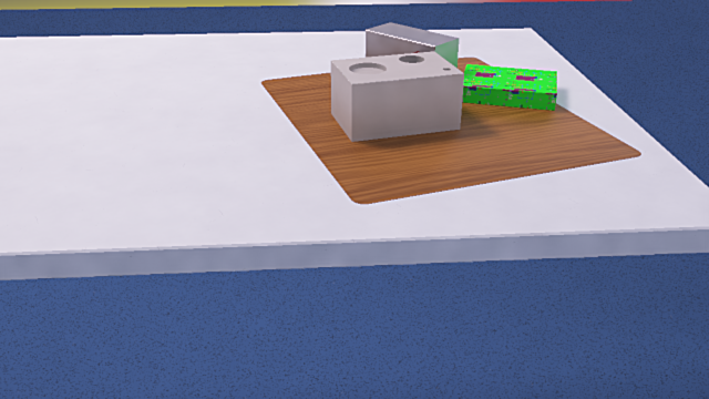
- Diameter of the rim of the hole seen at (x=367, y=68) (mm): 47 millimetres
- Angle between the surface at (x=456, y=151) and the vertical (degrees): 90°
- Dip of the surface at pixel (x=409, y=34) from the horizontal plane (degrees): 2°
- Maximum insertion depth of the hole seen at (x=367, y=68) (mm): 6 millimetres
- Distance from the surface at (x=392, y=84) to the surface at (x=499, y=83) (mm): 203 millimetres
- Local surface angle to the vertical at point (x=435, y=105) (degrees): 0°
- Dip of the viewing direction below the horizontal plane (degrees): 28°
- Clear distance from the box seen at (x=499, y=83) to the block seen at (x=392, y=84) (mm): 36 millimetres
